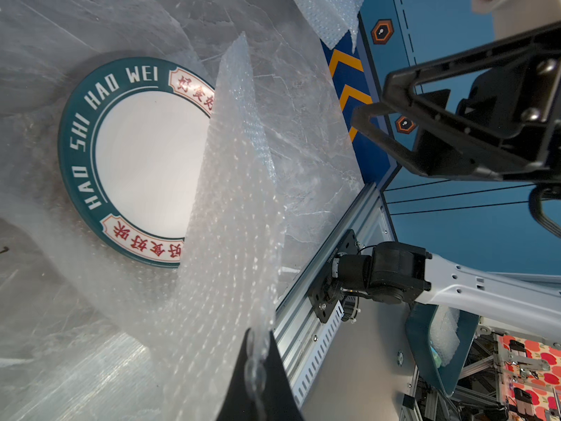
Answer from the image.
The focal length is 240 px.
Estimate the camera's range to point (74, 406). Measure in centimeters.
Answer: 17.4
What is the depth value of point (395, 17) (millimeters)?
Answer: 505
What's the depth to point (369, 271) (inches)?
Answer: 16.4
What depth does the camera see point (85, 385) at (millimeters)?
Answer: 180
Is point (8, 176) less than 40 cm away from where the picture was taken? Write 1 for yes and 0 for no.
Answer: 1
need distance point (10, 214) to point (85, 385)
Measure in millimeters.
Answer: 139
